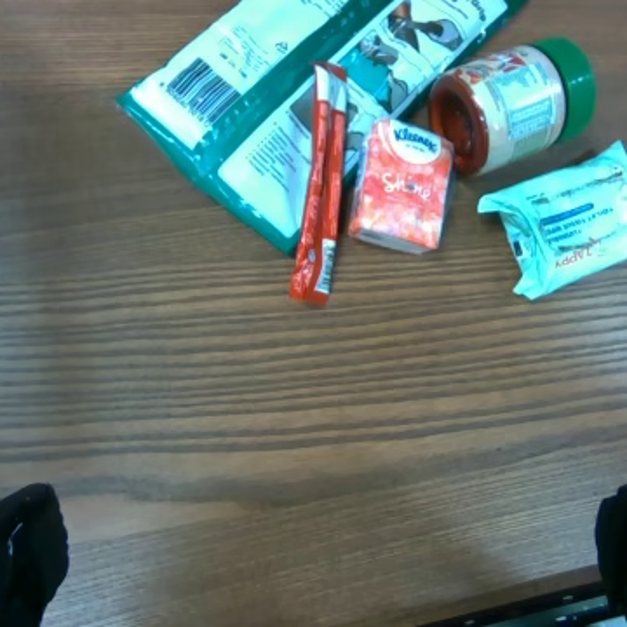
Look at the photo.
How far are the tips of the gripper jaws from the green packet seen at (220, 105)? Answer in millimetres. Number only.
306
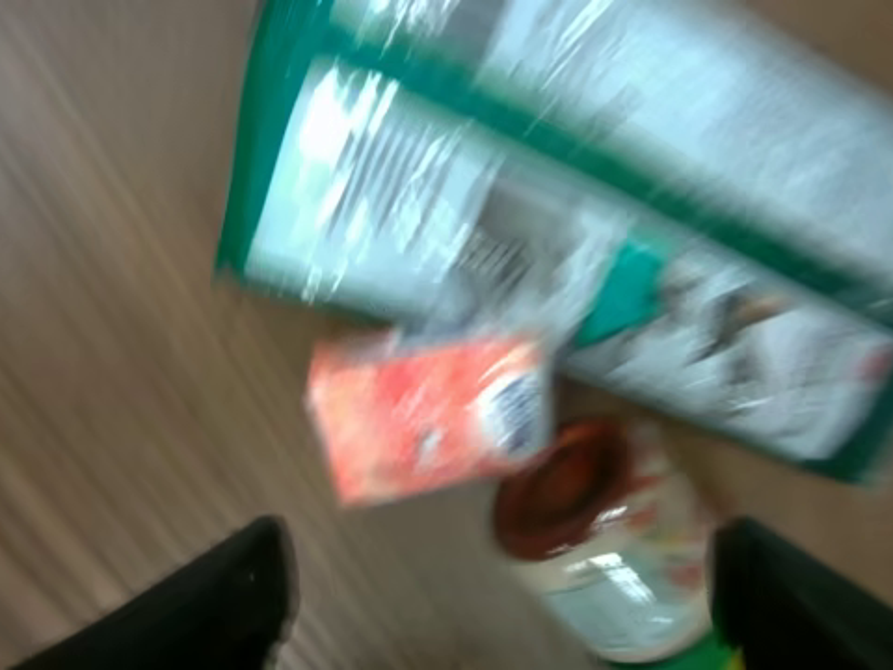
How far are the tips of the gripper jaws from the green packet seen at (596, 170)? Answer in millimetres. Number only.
139
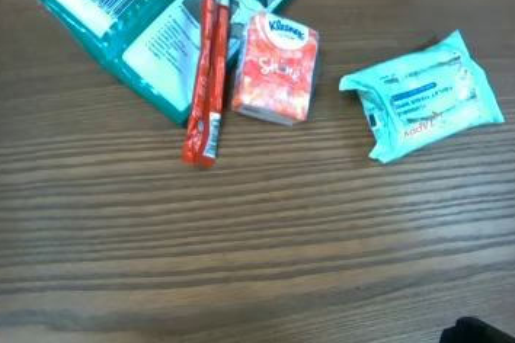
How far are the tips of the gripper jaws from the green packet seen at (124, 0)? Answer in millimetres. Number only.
306
